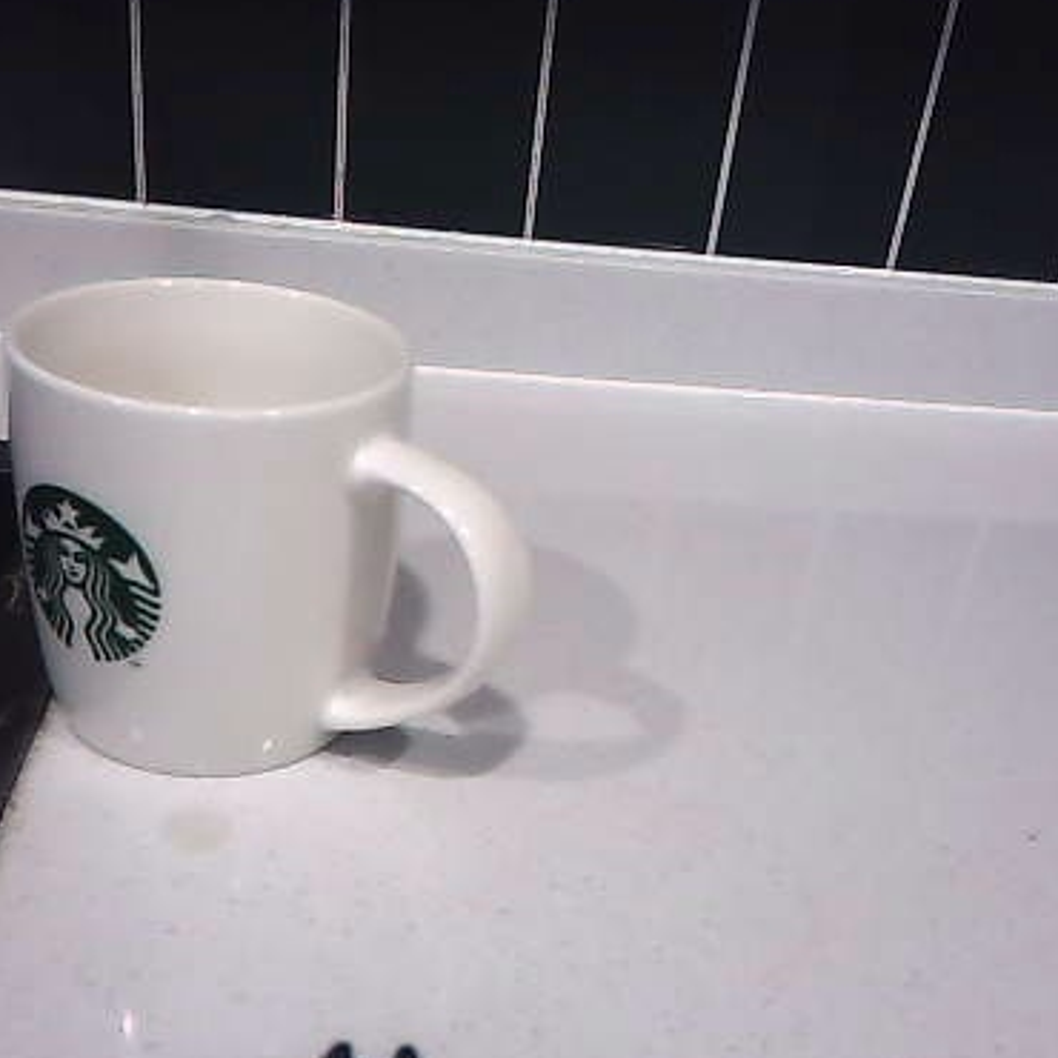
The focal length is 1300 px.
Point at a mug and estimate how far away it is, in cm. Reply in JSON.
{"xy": [204, 527], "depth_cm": 26.2}
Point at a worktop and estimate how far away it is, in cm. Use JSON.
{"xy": [867, 856], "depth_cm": 29.3}
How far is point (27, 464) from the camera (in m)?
0.266
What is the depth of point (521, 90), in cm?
50.7
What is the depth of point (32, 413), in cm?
25.8
